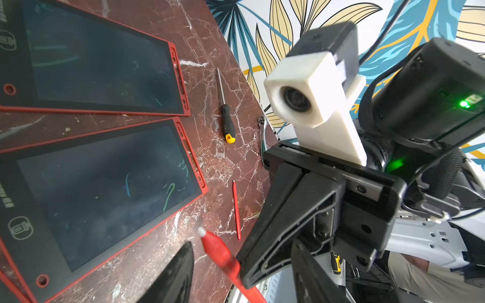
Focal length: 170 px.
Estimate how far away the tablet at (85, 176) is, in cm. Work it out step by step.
Actual size ≈ 14.3 cm
Edges: (63, 139), (127, 246)
Apparent size = √((127 - 63)² + (246 - 139)²) = 125 px
Distance = focal length × actual size / apparent size = 170 × 14.3 / 125 = 19.4 cm
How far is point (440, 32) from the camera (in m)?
0.36
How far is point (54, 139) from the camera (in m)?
0.19
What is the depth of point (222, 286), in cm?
30.8
